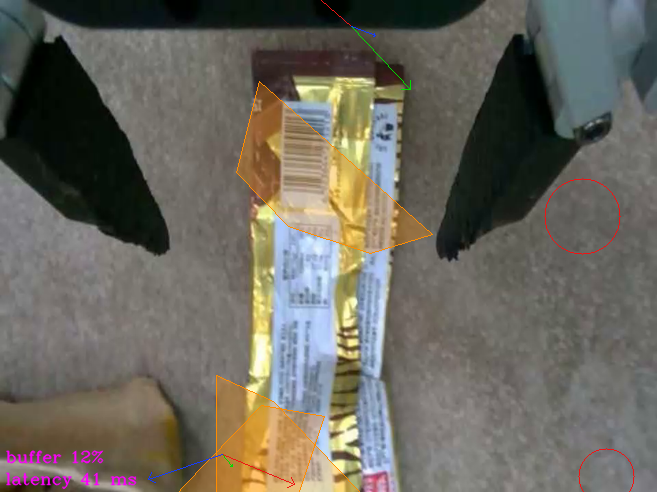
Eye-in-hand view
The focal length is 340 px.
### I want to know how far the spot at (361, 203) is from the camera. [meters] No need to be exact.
Approximately 0.17 m

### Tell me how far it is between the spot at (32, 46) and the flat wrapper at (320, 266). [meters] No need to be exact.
Approximately 0.12 m

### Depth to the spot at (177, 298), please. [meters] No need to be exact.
Approximately 0.20 m

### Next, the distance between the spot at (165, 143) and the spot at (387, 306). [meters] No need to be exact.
Approximately 0.15 m

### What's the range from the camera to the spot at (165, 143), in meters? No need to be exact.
Approximately 0.19 m

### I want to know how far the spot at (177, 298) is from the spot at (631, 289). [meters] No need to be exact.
Approximately 0.24 m

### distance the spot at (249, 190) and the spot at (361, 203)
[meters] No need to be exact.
Approximately 0.06 m

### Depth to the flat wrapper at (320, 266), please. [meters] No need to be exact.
Approximately 0.17 m

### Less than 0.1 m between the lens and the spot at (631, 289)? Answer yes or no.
No

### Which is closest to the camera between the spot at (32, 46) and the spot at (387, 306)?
The spot at (32, 46)

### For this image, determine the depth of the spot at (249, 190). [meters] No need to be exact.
Approximately 0.19 m

